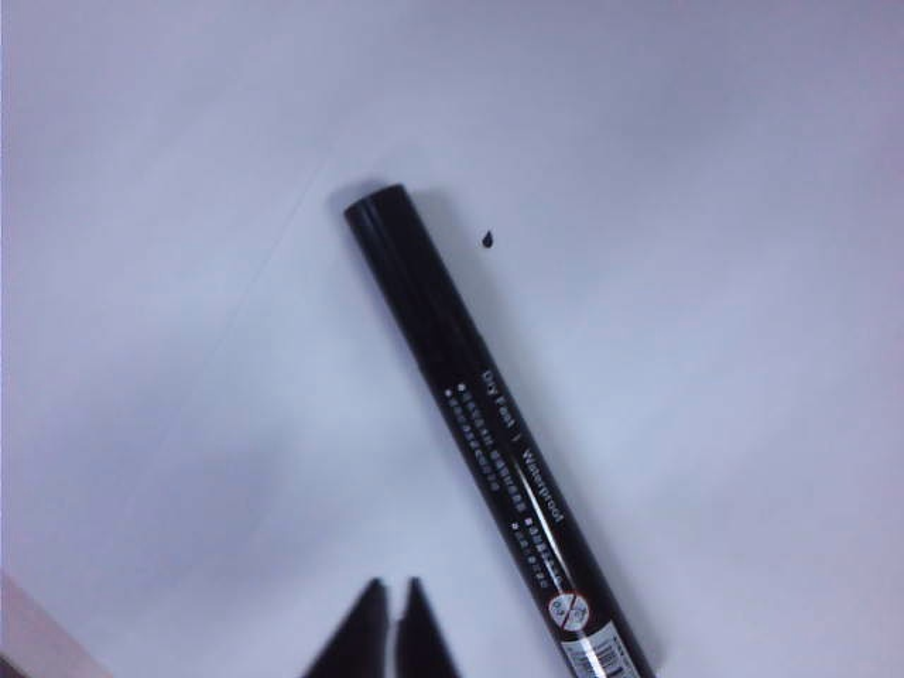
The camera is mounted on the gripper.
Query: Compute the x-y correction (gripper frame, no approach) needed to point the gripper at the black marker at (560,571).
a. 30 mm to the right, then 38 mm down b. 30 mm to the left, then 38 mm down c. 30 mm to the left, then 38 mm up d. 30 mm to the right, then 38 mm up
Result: a
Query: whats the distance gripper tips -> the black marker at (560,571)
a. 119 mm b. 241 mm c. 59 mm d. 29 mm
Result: c
